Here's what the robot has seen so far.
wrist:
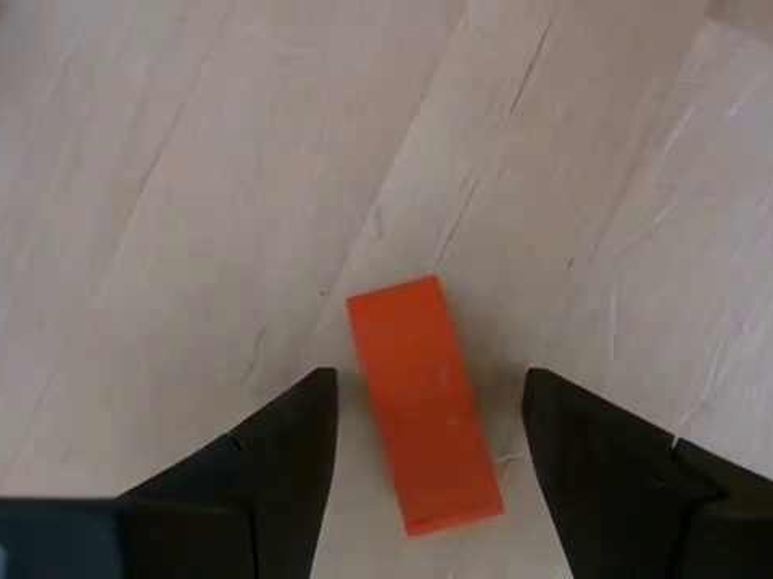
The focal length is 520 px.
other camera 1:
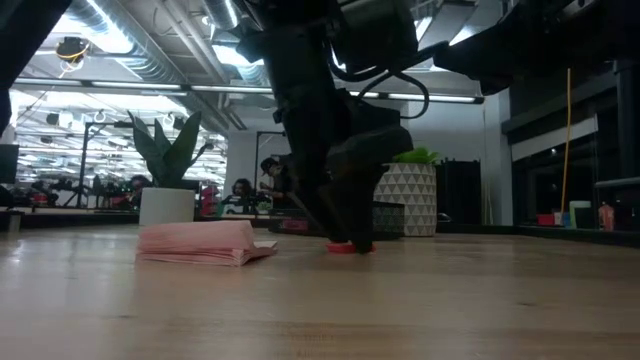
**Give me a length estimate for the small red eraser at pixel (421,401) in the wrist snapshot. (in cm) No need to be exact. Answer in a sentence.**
Physically, the small red eraser at pixel (421,401) in the wrist snapshot is about 5 cm in length.

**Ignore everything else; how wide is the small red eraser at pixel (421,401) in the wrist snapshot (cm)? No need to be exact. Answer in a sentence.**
The small red eraser at pixel (421,401) in the wrist snapshot has a width of 2 cm.

